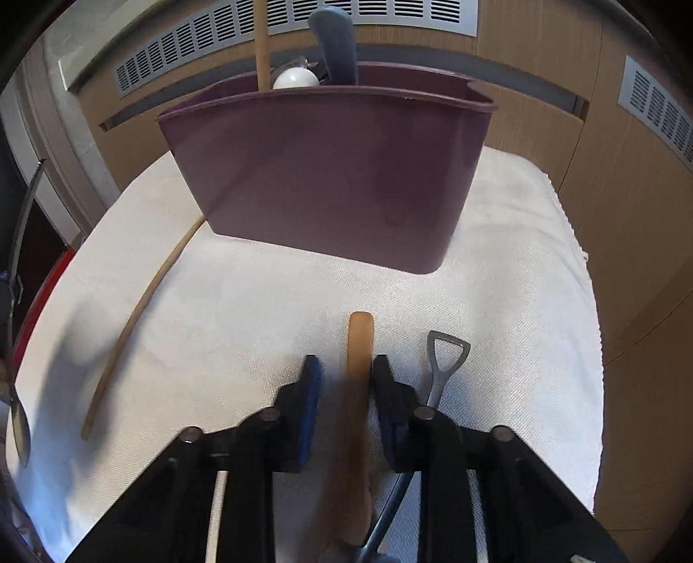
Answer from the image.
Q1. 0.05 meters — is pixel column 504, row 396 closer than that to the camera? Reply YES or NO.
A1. NO.

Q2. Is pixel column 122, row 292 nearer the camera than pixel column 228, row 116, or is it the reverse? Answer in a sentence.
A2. Pixel column 228, row 116 sits closer.

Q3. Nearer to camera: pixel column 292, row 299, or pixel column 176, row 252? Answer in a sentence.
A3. Pixel column 292, row 299 is closer.

